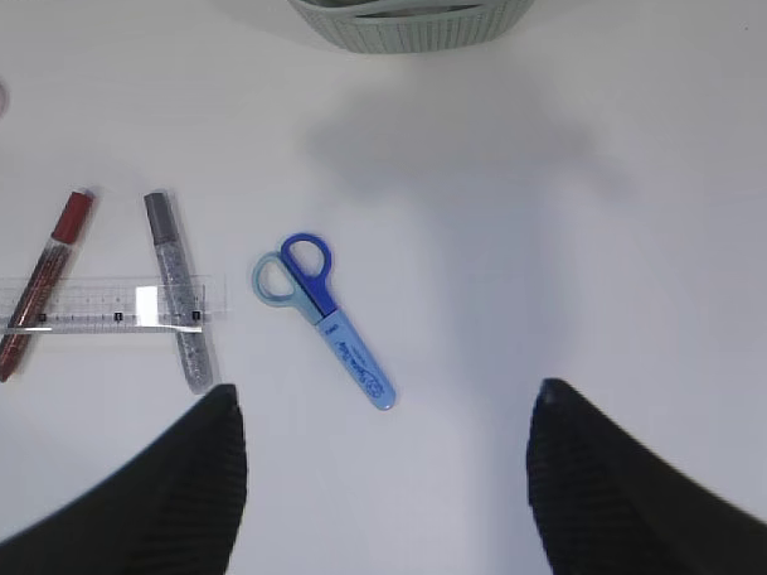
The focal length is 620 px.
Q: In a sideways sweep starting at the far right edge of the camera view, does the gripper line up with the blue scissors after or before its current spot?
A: after
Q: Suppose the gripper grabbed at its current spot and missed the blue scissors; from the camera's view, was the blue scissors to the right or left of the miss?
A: left
